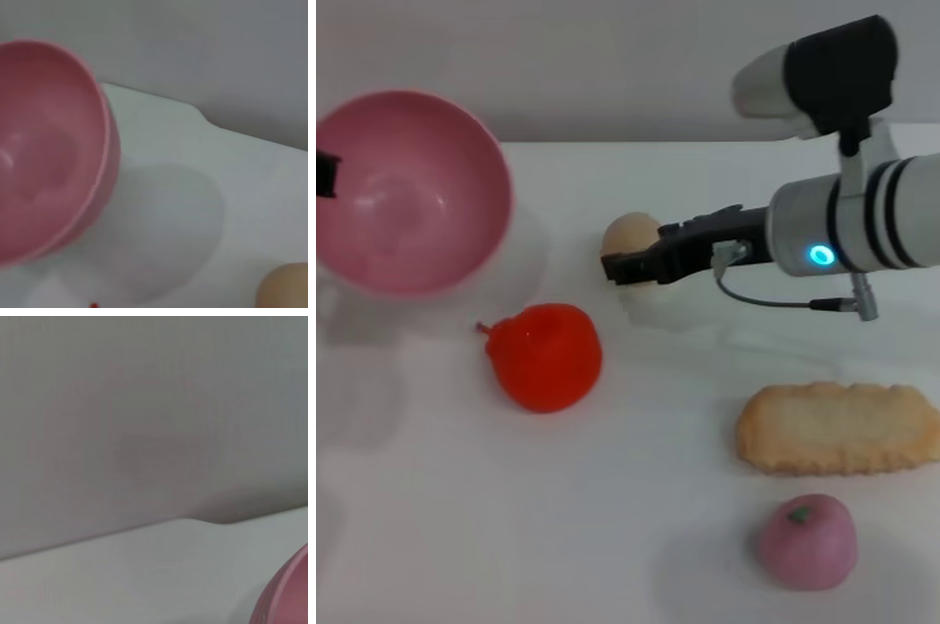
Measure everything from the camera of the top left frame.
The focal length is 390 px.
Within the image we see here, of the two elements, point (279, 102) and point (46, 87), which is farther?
point (279, 102)

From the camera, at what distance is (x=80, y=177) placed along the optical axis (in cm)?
29.3

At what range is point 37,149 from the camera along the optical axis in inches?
12.04

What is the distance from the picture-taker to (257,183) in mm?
360

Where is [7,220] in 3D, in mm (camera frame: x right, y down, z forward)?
(-106, 49, 281)

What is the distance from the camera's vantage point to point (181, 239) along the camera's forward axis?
1.096 feet

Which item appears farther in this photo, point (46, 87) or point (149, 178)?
point (149, 178)

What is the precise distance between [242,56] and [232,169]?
0.111m

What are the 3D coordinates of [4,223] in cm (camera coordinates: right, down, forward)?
(-10.8, 5.0, 27.9)

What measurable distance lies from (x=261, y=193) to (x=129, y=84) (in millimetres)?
252

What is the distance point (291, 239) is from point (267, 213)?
0.030 metres

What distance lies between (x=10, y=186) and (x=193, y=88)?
0.244 metres

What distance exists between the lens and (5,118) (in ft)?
0.986

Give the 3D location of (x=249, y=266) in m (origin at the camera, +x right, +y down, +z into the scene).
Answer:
(0.073, 0.086, 0.301)

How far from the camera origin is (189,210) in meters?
0.355

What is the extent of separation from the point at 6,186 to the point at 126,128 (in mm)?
201

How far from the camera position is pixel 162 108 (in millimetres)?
486

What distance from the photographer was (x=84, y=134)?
296 millimetres

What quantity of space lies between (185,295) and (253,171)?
138 mm

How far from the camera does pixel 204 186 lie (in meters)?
0.373
